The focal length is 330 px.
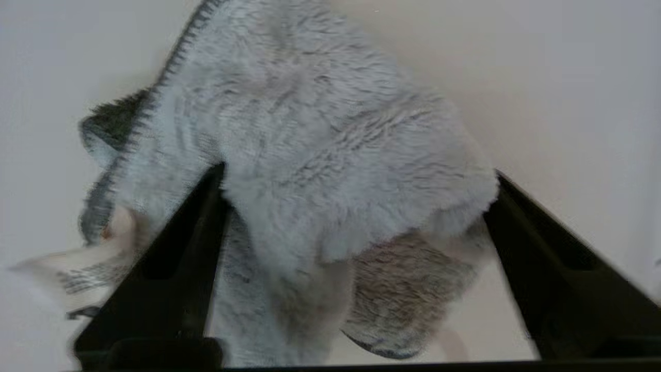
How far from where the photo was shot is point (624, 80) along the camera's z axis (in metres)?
0.116

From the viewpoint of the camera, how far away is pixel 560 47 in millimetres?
115

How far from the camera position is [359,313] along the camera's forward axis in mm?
119

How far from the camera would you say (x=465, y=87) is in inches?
4.78

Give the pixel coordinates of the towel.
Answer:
(320,171)

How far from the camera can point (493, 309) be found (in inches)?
5.55

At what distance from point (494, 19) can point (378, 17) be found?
0.131 ft

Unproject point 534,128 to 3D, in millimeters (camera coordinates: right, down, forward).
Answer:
(75, -22, 122)

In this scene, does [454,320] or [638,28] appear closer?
[638,28]

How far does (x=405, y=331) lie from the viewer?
0.382ft

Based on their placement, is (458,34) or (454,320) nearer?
(458,34)

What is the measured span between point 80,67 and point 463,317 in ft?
0.603

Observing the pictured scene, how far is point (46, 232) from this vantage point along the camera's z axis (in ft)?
0.470

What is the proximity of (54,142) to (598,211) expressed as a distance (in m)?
0.217

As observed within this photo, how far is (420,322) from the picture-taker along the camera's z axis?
117 mm

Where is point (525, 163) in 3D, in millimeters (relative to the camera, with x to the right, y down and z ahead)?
(73, -9, 126)

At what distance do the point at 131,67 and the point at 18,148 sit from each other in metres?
0.062
